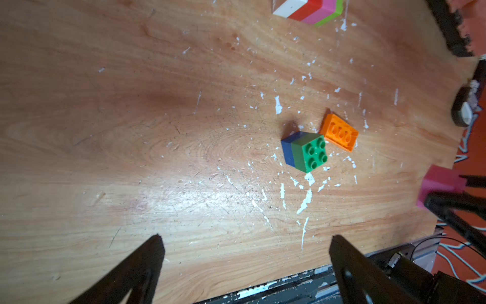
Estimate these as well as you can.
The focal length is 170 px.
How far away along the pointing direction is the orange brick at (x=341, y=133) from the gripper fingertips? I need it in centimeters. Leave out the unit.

16.3

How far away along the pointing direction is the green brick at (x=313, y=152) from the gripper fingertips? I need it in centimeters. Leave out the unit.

9.7

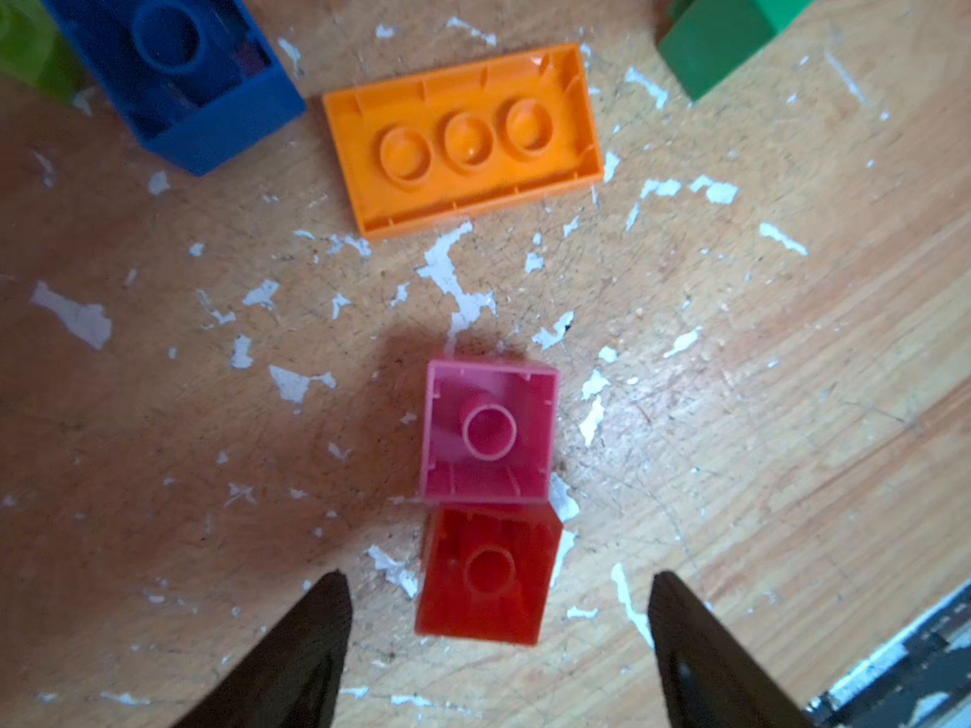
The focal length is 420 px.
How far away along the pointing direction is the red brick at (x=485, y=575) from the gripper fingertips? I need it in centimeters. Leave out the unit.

1.1

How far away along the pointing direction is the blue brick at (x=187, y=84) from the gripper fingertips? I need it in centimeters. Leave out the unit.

4.0

